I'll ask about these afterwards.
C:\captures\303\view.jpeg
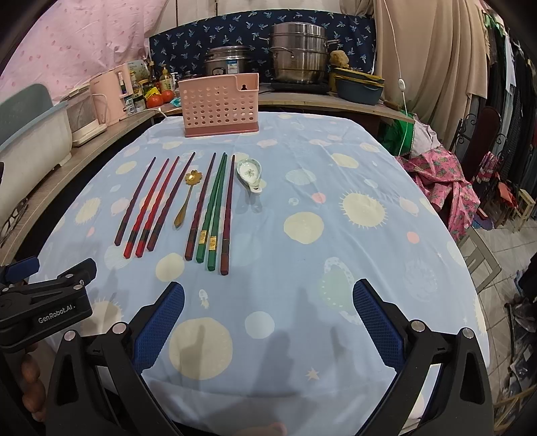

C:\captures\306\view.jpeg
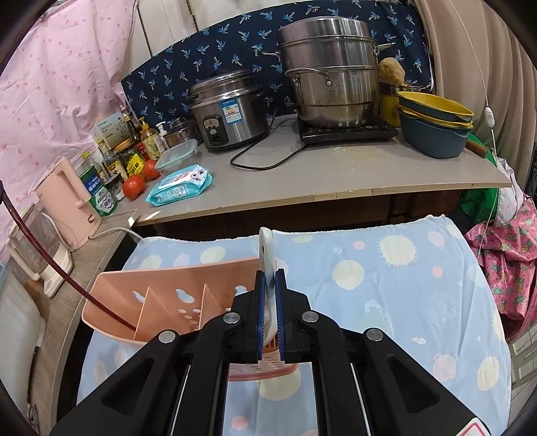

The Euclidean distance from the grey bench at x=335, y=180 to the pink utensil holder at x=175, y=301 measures 14 in.
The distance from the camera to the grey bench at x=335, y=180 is 16 in.
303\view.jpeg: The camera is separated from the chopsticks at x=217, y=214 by 10 in.
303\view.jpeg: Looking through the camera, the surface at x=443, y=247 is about 8 in away.
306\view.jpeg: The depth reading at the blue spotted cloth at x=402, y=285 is 9 in.
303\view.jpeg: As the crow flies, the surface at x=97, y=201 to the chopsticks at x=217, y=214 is 10 in.
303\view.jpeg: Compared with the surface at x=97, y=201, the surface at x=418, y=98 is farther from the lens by 24 in.
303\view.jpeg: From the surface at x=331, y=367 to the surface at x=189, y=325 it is 5 in.
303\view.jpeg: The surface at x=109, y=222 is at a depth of 9 in.
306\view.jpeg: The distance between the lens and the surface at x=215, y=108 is 22 in.
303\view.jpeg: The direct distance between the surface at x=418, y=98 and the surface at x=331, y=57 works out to 26 in.
